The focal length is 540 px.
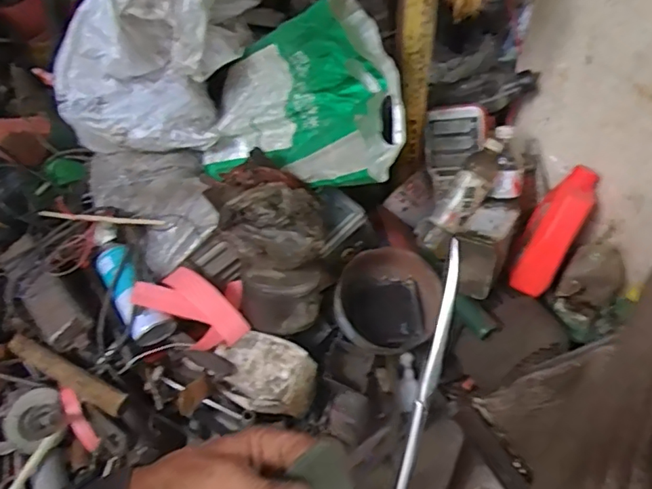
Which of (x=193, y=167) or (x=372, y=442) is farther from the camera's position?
(x=193, y=167)

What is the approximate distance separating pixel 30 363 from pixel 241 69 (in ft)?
2.22

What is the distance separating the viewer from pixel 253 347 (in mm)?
875

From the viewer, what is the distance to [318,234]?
83.4 cm

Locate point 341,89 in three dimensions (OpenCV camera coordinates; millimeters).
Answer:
(24, -247, 856)

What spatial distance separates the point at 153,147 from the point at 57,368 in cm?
43.7

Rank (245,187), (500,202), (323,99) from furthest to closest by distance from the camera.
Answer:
(500,202) > (323,99) > (245,187)

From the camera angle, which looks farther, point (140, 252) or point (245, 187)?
point (140, 252)

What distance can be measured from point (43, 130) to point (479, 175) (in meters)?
1.06

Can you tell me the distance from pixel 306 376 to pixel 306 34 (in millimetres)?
533

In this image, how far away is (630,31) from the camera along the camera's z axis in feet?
2.53

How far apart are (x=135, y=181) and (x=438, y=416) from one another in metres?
0.71

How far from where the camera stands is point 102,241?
3.137ft

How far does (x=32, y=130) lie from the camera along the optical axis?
1.34 meters

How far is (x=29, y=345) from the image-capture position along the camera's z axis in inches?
40.31

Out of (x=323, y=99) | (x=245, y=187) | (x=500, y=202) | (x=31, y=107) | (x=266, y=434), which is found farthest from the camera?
(x=31, y=107)

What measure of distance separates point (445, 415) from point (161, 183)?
2.223ft

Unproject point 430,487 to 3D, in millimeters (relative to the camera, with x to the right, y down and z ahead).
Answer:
(168, 389, 861)

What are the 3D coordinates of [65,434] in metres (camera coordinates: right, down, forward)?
(-0.423, 0.309, 0.873)

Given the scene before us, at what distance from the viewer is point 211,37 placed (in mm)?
972

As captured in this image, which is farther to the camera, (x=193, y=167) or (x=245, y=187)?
(x=193, y=167)

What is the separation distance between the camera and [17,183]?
1.20m

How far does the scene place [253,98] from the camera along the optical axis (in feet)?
3.32
